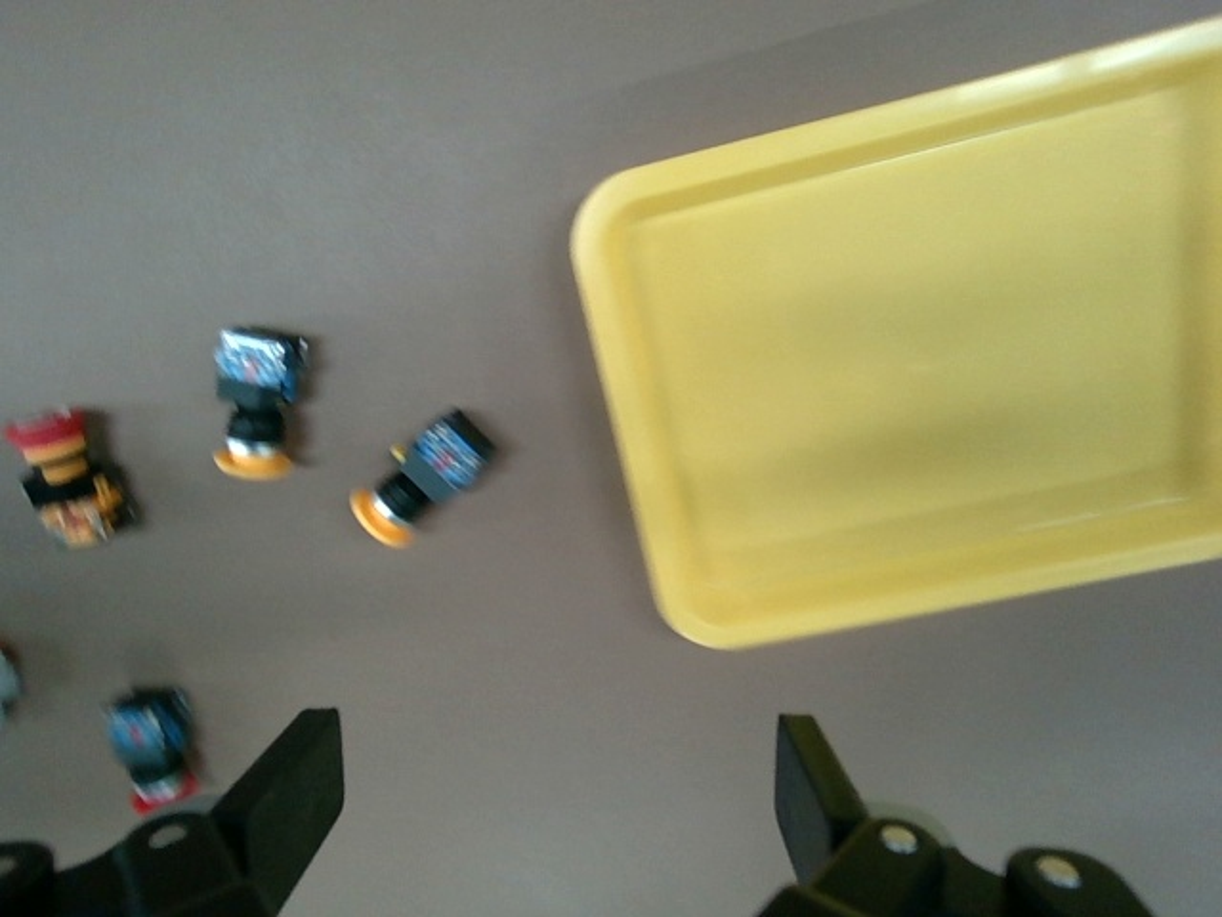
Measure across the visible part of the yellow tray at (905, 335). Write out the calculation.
Real size ≈ 26.4 cm
Opposite edges: (889, 106), (1006, 594)
Size in the image = sqrt((1006 - 889)^2 + (594 - 106)^2) = 502 px
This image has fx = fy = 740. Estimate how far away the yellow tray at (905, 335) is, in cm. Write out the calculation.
Depth = focal length * real size / size in the image = 740 * 26.4 / 502 = 38.9 cm
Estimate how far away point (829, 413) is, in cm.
40.7
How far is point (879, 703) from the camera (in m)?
0.464
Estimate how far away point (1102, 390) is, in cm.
39.6
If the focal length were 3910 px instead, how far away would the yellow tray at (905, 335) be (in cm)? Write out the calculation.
Depth = focal length * real size / size in the image = 3910 * 26.4 / 502 = 205.6 cm
